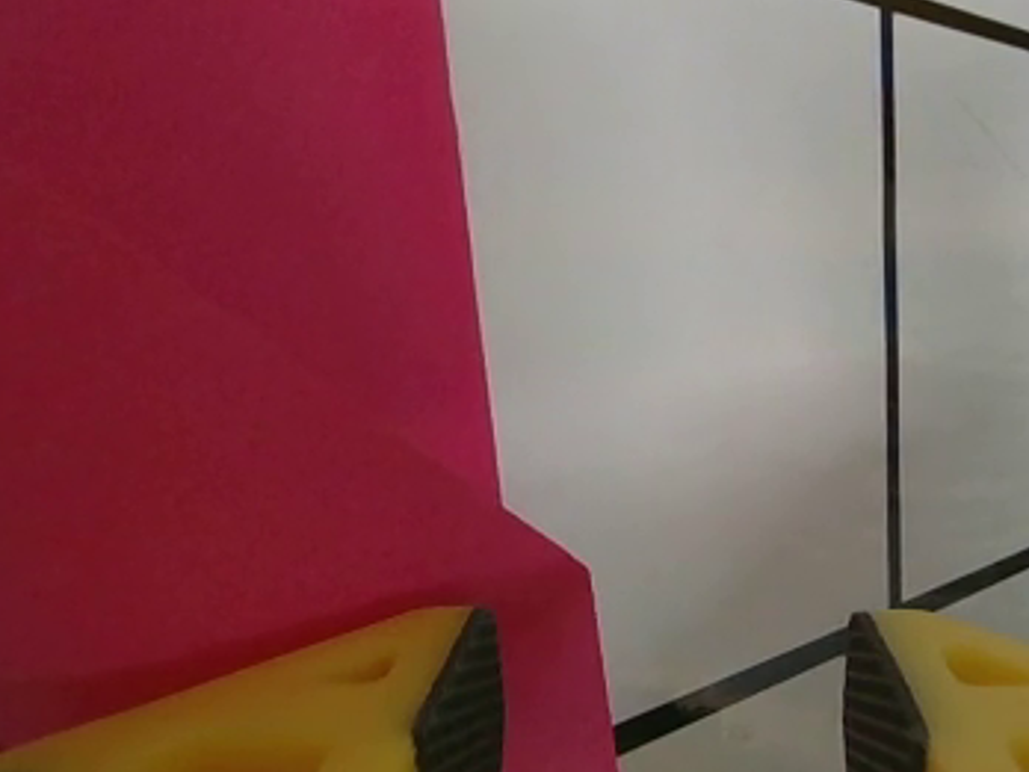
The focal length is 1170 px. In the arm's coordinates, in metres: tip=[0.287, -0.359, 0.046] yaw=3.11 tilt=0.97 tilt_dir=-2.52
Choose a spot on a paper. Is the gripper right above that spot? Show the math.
Paper: pixel (102, 261)
Going straight down, the gripper lands at: (522, 624)
Gap right in the image ≈ -0.034 m
Gap up in the image ≈ 0.032 m
Image right, in the arm's axes = (cos(yaw), sin(yaw)) = (cos(3.11), sin(3.11)) = (-1.000, 0.032)
Image up, in the arm's axes = (-sin(yaw), cos(yaw)) = (-0.032, -1.000)
Move = gap right × image right + gap up × image up = -0.034 × (-1.000, 0.032) + 0.032 × (-0.032, -1.000) = (0.033, -0.033) m
New position = tip + move = (0.287, -0.359) + (0.033, -0.033) = (0.320, -0.392) m
Length of the move = √(0.033² + (-0.033)²) = 0.047 m
Lined up (within 0.02 m)? 0.047 ≥ 0.02, so no
